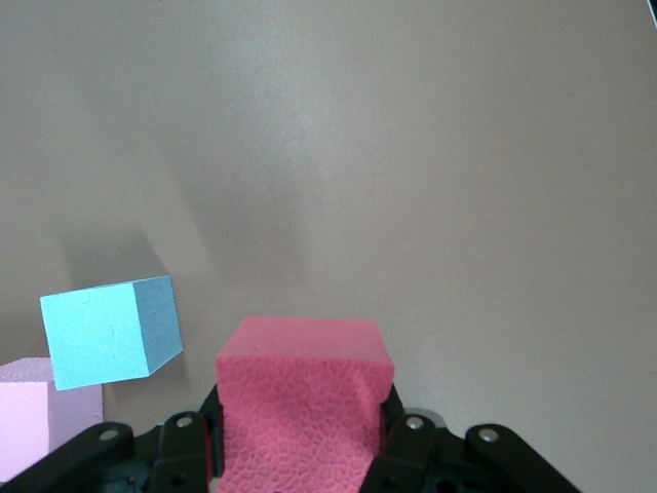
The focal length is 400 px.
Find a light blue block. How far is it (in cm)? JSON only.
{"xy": [113, 333], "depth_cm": 24.6}
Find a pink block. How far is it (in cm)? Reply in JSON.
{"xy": [306, 382], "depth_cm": 12.8}
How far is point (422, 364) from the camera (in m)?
0.312
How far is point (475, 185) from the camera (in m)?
0.307
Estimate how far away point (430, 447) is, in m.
0.103
